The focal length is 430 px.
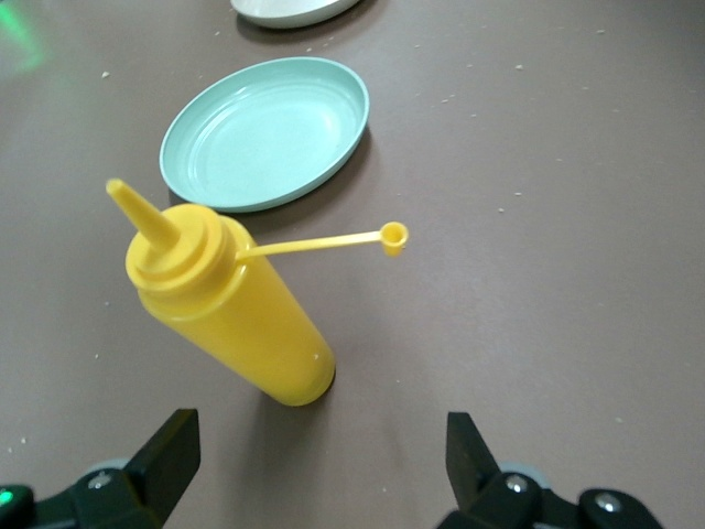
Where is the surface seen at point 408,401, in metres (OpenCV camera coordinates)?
(0.031, 0.080, 0.250)

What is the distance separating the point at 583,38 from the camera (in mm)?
398

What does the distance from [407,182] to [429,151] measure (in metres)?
0.04

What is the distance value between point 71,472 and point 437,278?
0.881 ft

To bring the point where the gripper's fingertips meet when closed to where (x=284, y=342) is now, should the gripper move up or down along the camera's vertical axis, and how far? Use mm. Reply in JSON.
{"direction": "up", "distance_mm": 25}

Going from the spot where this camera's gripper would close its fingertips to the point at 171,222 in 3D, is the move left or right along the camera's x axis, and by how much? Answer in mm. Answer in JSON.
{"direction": "left", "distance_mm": 52}

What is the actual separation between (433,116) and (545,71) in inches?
4.37

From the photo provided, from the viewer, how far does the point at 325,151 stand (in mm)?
377

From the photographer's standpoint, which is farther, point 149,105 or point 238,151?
point 149,105

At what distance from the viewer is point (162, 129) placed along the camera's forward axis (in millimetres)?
458

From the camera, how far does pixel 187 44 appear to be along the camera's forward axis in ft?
1.81

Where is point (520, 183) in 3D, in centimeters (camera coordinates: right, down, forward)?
(12.5, -6.3, 32.1)

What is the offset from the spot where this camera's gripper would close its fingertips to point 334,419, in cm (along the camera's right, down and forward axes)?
(-0.2, 3.1, 9.0)

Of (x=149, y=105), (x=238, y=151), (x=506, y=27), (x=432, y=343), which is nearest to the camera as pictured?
(x=432, y=343)

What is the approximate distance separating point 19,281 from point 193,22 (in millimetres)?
416

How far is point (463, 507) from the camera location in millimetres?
128

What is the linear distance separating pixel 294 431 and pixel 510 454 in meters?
0.12

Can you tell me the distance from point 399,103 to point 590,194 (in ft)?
0.62

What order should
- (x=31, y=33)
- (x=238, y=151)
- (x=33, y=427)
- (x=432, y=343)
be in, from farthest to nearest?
(x=31, y=33)
(x=238, y=151)
(x=33, y=427)
(x=432, y=343)

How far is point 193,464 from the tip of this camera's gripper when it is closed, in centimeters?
4.9

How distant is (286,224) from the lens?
13.61 inches

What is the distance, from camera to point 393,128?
0.38 meters

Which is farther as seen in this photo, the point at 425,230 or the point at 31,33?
the point at 31,33

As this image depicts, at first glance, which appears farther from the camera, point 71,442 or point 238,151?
point 238,151

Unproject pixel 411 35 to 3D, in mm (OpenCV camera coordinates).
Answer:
(61, -249, 458)

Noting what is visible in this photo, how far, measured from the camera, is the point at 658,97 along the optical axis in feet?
1.11

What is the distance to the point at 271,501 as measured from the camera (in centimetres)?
23.5
